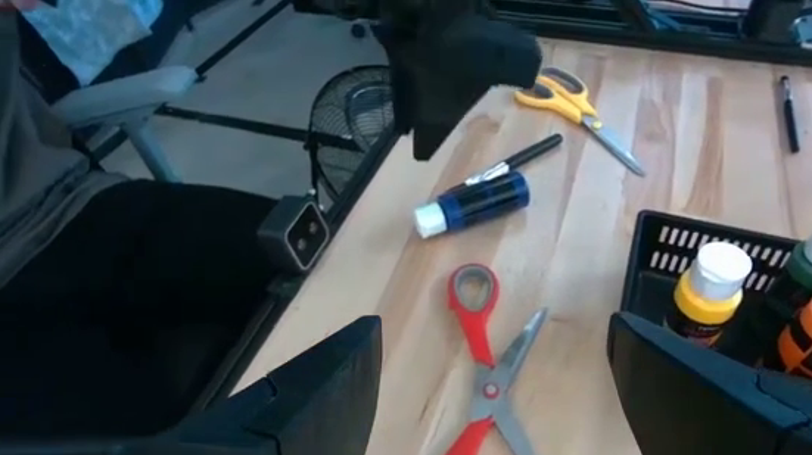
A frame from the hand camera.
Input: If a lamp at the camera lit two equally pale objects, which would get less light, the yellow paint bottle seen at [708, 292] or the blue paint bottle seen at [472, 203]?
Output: The blue paint bottle.
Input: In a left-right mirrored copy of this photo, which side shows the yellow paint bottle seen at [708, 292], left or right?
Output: Left.
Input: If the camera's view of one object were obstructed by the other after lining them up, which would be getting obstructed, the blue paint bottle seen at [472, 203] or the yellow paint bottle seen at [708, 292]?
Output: The blue paint bottle.
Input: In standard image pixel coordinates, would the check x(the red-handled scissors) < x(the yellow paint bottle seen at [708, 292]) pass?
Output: Yes.
